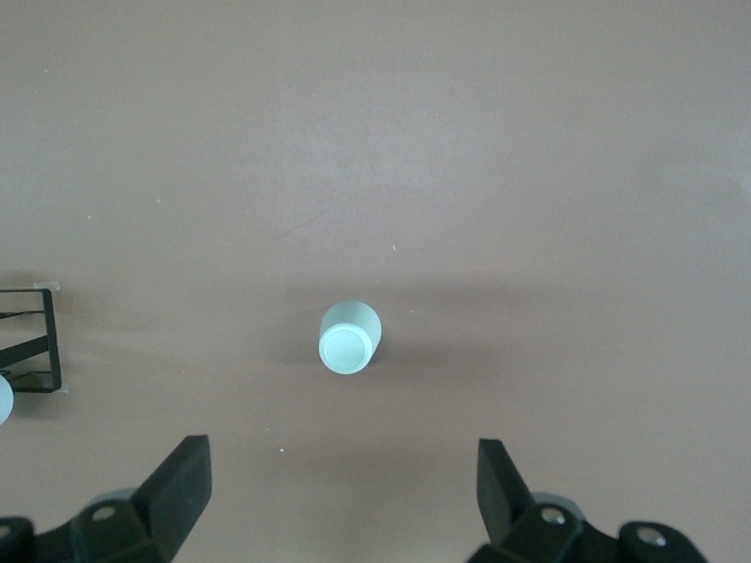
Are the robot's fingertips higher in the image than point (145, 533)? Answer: yes
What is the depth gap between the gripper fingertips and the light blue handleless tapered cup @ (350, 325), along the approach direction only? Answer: ~30.8 centimeters
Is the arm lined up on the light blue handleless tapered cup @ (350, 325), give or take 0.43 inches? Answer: no
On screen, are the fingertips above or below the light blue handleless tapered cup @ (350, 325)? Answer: below
